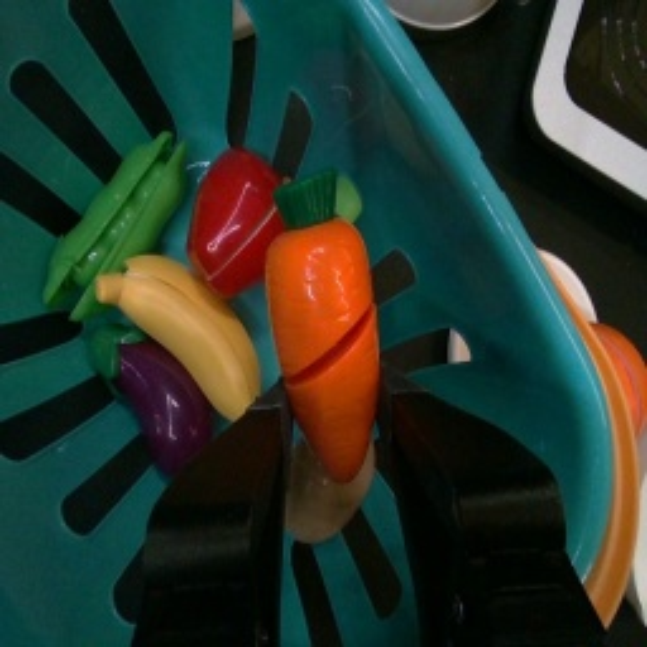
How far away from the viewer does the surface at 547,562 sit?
about 7.1 cm
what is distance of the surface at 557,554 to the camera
about 7.2 cm
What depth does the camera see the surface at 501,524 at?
about 7.2 cm
